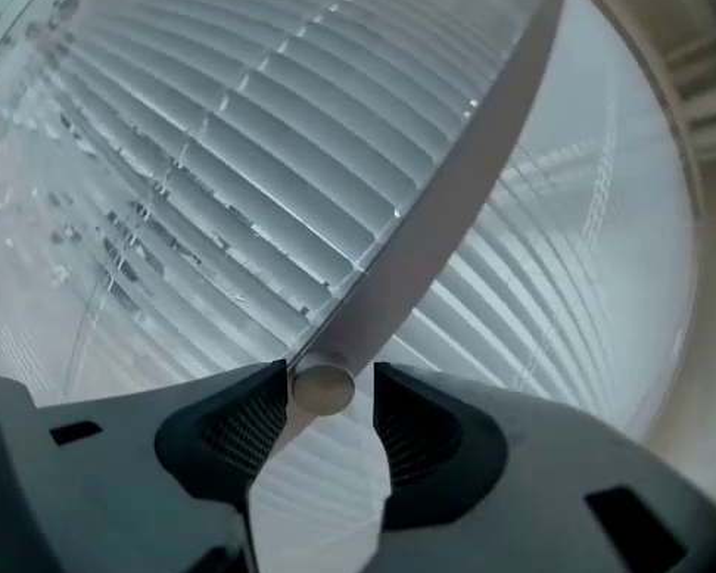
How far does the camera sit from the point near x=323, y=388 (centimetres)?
About 10.9 centimetres from the camera.

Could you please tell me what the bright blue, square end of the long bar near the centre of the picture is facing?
The end of the bar is round and a dull greyish tan, not square and bright blue.

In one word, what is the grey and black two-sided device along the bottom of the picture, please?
Gripper

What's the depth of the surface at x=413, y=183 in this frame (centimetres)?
14.9 centimetres from the camera.

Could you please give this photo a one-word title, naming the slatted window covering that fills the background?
Blinds

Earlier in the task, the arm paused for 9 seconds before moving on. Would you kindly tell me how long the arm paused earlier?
The arm paused for 9 seconds.

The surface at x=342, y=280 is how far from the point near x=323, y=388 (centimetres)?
About 7.4 centimetres, straight-line.

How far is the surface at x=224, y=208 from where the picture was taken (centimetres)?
Somewhere near 13.4 centimetres.

